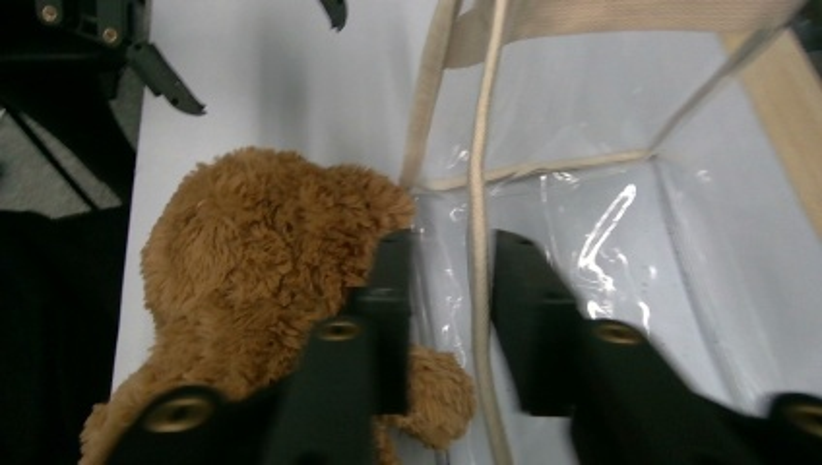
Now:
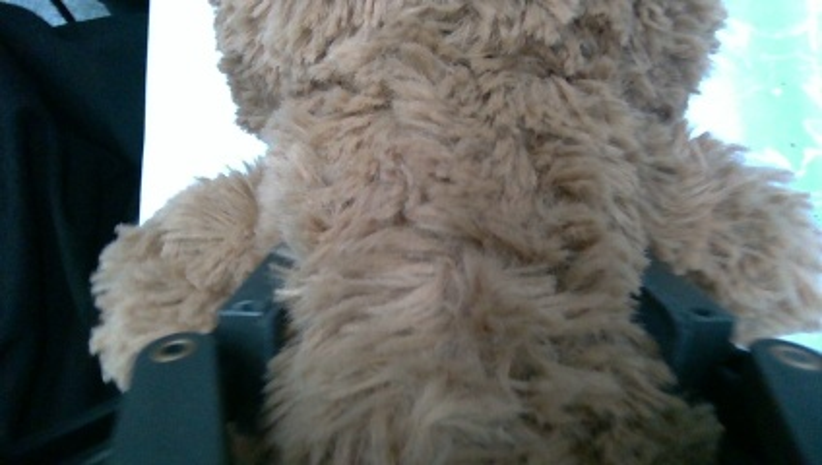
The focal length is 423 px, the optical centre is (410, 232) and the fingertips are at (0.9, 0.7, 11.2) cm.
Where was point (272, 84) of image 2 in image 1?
[164, 317]
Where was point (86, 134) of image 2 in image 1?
[83, 309]
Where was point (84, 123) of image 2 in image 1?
[82, 301]
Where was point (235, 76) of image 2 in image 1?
[152, 311]
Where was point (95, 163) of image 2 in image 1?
[88, 329]
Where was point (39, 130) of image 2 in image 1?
[54, 315]
